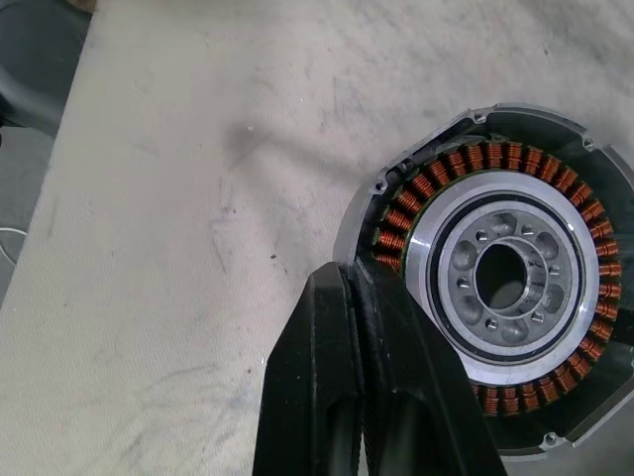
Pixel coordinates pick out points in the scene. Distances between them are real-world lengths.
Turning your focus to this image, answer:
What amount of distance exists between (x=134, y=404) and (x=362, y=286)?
0.090 meters

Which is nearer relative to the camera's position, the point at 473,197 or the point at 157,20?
the point at 473,197

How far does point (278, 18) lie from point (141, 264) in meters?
0.101

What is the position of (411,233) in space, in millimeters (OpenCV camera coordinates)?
(27, -2, 108)

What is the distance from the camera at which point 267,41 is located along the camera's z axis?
0.141 m

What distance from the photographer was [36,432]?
4.81 inches

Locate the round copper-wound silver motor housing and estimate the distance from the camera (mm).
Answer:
[499, 273], 116 mm

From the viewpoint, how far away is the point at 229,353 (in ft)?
0.423

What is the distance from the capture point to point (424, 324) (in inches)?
2.71

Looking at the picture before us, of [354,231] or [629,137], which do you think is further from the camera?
[629,137]

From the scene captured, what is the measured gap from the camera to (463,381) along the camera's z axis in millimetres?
60

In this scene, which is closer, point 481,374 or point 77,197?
point 481,374

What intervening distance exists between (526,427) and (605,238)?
6.0 centimetres

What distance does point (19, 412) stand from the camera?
122mm

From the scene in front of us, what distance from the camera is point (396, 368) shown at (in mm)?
60

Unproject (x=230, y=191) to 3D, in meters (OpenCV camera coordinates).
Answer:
(-0.028, -0.016, 0.134)

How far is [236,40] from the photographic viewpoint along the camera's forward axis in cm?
14.0

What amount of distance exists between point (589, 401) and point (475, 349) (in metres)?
0.035
